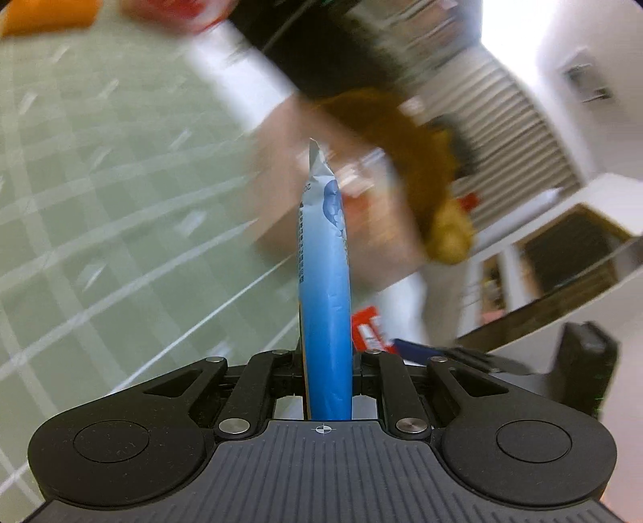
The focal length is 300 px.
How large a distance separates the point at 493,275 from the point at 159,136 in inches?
152.41

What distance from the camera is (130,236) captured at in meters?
0.191

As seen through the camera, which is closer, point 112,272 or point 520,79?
point 112,272

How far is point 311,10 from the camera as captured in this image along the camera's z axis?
1.646 meters

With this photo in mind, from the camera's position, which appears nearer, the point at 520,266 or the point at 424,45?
the point at 424,45

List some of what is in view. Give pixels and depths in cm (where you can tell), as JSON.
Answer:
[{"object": "blue seaweed snack packet", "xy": [324, 281], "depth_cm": 9.4}, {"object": "red packet", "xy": [368, 330]}]

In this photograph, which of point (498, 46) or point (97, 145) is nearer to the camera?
point (97, 145)

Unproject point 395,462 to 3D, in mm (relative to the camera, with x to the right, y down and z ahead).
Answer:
(14, 38, 48)

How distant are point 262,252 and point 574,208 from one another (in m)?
4.479

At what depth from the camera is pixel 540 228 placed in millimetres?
3299

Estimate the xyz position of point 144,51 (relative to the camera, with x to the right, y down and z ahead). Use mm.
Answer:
(-247, -297, 284)

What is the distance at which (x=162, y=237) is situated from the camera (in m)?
0.211

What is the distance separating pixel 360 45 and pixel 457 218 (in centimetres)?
144.8

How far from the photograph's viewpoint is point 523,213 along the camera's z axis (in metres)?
3.707

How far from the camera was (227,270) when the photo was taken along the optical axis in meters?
0.243

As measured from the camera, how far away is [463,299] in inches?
124.77

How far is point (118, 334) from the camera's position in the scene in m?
0.155

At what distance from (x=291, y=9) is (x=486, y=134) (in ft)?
11.290
